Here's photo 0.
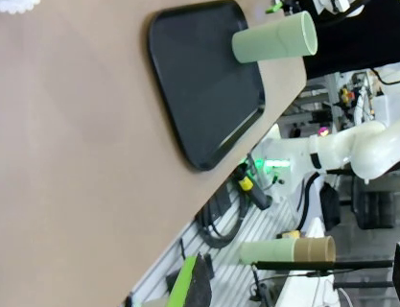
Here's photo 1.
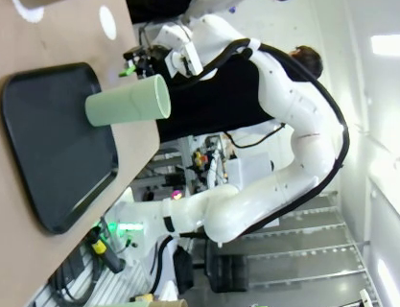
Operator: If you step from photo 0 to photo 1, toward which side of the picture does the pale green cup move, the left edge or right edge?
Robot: left edge
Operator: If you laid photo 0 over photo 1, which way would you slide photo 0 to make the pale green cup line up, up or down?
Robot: down
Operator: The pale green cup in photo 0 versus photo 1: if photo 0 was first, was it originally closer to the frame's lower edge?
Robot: no
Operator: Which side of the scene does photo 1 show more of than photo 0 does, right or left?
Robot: right
